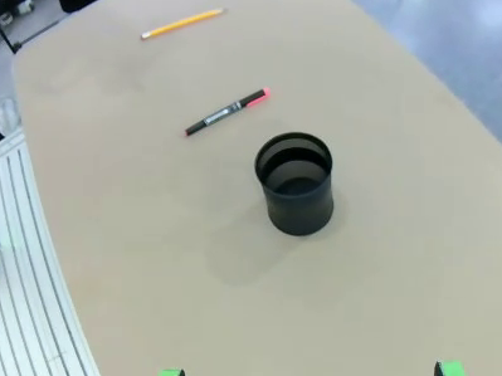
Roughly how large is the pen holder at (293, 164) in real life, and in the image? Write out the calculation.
Actual span ≈ 11.8 cm
Opposite edges: (292, 132), (295, 234)
Apparent span = sqrt((295 - 292)^2 + (234 - 132)^2) = 102 px
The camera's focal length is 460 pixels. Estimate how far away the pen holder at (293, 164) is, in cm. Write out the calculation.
Distance = focal length * actual span / apparent span = 460 * 11.8 / 102 = 53.2 cm
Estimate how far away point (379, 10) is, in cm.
201.4
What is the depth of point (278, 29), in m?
0.70
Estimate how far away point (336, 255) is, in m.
0.54
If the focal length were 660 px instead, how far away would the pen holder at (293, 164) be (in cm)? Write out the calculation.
Distance = focal length * actual span / apparent span = 660 * 11.8 / 102 = 76.4 cm
